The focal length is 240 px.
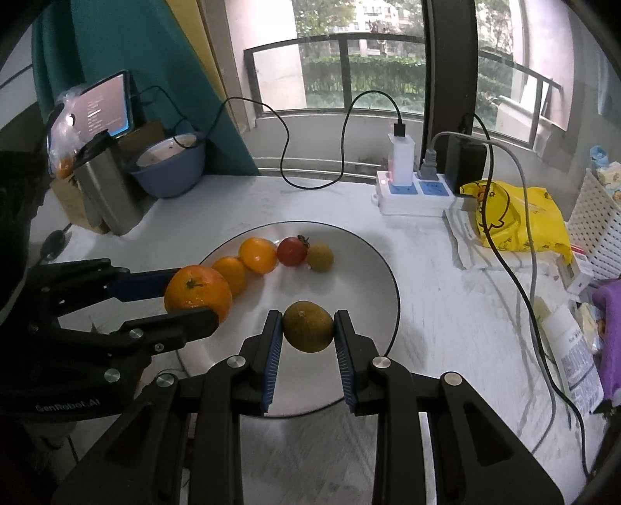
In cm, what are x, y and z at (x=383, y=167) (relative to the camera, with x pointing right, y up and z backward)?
(51.2, 58.0, -148.0)

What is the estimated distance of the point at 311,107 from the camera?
65.99 inches

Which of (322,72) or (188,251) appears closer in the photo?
(188,251)

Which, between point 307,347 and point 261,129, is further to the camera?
point 261,129

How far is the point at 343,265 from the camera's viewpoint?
0.209 metres

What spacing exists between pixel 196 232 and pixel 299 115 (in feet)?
5.559

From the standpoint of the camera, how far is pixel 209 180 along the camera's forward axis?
15.63 inches

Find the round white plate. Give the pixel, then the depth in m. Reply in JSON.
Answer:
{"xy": [388, 272], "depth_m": 0.175}

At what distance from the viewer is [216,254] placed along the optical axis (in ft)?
0.711

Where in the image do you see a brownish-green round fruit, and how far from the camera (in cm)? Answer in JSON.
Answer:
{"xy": [308, 326], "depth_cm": 11.0}

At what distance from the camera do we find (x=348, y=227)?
0.872ft

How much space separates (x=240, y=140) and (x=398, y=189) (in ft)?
0.826

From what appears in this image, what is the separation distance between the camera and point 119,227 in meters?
0.305

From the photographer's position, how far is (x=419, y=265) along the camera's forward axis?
0.212m

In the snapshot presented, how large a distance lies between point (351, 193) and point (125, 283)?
283 mm

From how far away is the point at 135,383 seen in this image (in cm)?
6.6

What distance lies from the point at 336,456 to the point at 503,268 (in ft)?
0.723

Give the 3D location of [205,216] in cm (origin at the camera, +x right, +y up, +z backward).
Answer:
(-14.5, 5.3, -31.6)

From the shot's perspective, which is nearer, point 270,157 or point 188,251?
point 188,251
